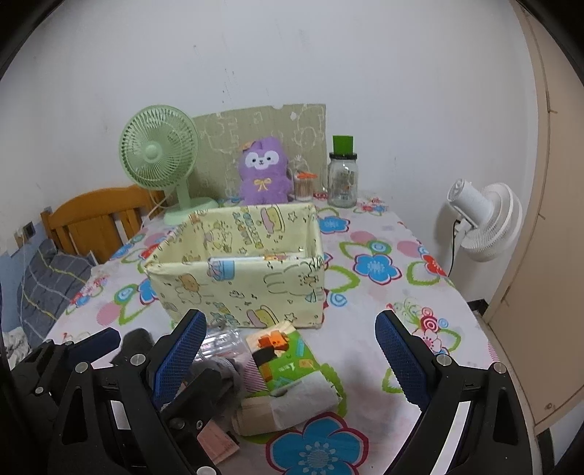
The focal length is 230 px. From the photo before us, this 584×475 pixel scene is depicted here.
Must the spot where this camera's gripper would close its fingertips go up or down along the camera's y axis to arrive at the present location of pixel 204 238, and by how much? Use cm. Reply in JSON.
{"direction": "up", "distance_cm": 5.6}

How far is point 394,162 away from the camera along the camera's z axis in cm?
63.4

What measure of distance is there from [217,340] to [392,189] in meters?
0.692

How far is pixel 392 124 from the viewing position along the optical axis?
57.0 cm

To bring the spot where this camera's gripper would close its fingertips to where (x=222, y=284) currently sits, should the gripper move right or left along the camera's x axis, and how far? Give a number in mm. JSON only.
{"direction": "left", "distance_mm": 68}

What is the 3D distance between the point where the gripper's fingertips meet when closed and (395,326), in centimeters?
6.1

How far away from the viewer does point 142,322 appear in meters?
0.261

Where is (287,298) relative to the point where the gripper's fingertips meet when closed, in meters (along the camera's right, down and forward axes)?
(-0.004, 0.012, 0.094)

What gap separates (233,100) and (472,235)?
85.5 centimetres

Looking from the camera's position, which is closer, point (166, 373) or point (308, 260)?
point (166, 373)

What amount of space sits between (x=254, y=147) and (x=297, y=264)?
1.626ft

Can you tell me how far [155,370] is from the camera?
62 mm

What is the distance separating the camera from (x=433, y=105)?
1.694 ft

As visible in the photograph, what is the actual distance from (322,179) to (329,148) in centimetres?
10.1

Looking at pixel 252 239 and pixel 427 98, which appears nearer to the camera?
pixel 252 239

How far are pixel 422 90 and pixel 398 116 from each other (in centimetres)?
14.2

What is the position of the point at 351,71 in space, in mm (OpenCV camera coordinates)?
(180, -528, 491)

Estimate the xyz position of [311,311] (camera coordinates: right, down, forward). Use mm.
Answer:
(23, 65, 233)

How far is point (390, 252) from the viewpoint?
1.244 ft

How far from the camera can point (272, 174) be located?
554 millimetres

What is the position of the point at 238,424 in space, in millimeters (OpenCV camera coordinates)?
(-44, 148, 145)

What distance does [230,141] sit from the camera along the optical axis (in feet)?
2.010

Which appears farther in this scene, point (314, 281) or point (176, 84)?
point (176, 84)

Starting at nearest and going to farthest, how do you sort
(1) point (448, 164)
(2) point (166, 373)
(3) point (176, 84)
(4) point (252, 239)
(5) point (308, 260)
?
(2) point (166, 373)
(5) point (308, 260)
(4) point (252, 239)
(3) point (176, 84)
(1) point (448, 164)

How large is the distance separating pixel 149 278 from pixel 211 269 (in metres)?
0.081

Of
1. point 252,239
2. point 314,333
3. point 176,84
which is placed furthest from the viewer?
point 176,84

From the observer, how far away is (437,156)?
608 millimetres
